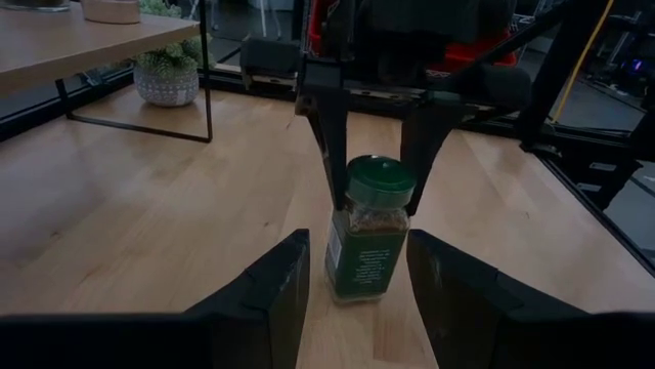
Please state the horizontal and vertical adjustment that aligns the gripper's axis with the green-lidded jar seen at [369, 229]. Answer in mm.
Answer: right by 14 / down by 35
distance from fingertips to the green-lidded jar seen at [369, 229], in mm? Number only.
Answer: 89
